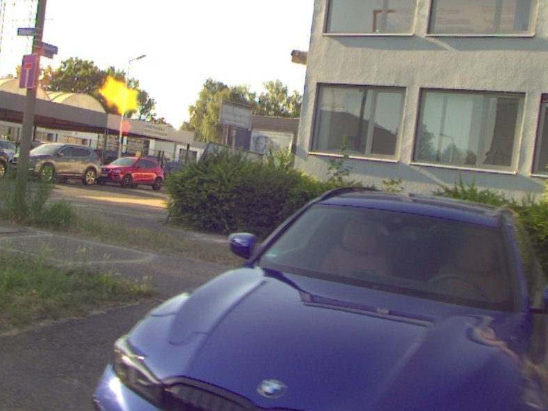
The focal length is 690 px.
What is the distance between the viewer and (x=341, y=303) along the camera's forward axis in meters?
4.04

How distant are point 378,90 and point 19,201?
33.3ft

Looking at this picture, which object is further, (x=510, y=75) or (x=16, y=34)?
(x=510, y=75)

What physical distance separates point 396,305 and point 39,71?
10.5m

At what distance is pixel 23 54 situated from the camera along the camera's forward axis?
11930mm

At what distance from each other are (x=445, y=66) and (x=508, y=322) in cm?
1498

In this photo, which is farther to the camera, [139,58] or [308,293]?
[139,58]

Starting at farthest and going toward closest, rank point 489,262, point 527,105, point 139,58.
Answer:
point 139,58, point 527,105, point 489,262

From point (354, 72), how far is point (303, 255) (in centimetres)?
1435

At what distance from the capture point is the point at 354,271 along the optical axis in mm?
4840

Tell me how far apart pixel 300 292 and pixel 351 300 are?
632mm

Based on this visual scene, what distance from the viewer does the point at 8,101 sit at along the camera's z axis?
3699 centimetres

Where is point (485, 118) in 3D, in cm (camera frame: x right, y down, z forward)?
(506, -203, 1708)

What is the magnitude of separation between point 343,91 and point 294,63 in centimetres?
943

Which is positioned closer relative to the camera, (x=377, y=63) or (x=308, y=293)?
(x=308, y=293)

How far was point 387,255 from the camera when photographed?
192 inches

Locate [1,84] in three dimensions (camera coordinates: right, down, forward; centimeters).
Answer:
(-1536, -657, 3757)

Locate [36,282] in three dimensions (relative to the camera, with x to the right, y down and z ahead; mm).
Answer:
(-2402, 751, 6798)

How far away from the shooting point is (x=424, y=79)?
17.6m

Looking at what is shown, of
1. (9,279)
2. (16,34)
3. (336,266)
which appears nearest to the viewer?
(336,266)

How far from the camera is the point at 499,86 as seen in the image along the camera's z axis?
55.0 ft

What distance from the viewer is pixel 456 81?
678 inches

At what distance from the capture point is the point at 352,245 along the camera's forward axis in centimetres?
485
